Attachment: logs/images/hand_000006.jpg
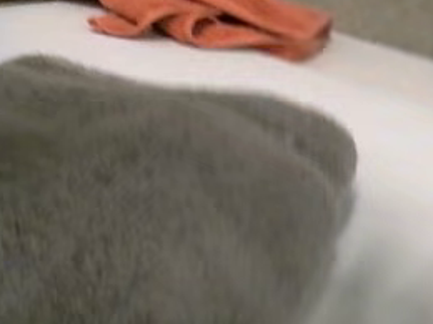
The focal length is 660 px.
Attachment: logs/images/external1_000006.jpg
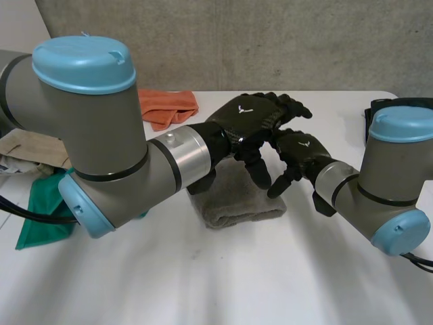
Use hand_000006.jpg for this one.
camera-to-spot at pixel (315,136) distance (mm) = 286
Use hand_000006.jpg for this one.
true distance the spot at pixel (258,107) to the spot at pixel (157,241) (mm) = 127
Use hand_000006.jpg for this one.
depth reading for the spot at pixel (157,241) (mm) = 179
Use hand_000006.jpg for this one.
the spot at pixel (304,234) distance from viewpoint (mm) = 219
